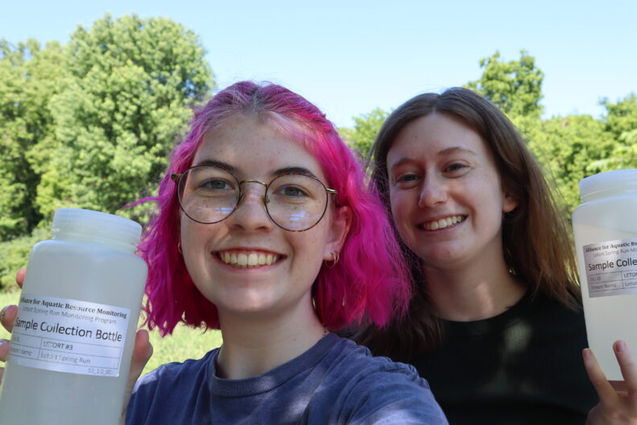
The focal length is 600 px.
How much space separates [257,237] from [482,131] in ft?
3.59

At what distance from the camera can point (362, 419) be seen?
114 centimetres

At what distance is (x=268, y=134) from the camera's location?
143 centimetres

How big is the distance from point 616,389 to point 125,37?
3107cm

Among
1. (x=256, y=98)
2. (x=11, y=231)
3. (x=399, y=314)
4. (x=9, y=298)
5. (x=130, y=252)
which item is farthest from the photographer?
(x=11, y=231)

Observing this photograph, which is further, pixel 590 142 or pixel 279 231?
pixel 590 142

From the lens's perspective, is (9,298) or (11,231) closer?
(9,298)

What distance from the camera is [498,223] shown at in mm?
2104

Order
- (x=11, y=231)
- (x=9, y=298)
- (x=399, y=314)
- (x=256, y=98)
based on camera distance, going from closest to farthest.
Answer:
(x=256, y=98) → (x=399, y=314) → (x=9, y=298) → (x=11, y=231)

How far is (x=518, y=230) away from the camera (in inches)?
89.2

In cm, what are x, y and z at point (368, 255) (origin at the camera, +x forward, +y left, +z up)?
(164, -14, -12)

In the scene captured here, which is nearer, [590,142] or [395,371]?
[395,371]

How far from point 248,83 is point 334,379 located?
801 millimetres

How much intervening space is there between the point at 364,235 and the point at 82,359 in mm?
793

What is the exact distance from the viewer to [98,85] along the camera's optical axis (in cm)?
2845

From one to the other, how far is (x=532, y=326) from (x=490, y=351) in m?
0.18

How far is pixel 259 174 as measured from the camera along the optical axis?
1.39 metres

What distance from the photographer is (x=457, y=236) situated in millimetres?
1990

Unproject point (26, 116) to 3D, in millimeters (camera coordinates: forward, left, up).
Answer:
(33532, 15724, 5168)

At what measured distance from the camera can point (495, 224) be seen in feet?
6.80

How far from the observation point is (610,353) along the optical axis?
4.66 ft

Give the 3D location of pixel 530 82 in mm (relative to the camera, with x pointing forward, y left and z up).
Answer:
(27632, -9831, 6032)

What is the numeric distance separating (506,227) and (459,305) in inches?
16.6
